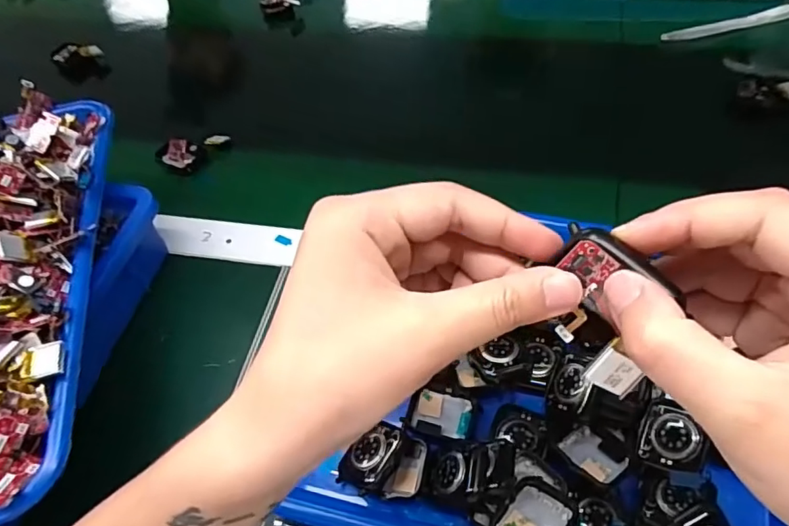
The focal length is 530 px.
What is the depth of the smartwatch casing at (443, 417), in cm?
33.8
